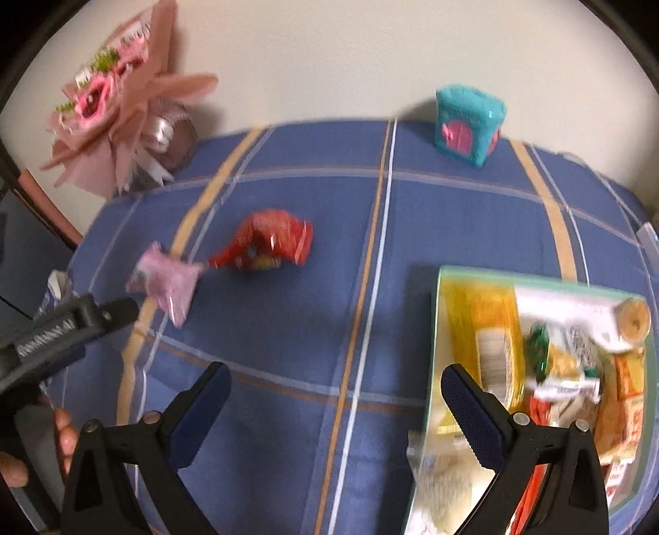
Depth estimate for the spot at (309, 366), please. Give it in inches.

approximately 7.2 inches

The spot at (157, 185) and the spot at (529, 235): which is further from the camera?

the spot at (157, 185)

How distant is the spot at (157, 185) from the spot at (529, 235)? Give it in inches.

approximately 22.2 inches

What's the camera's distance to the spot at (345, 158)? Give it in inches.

approximately 11.1 inches

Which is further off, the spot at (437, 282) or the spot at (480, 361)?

the spot at (437, 282)

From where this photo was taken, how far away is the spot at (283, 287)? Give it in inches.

approximately 8.4 inches

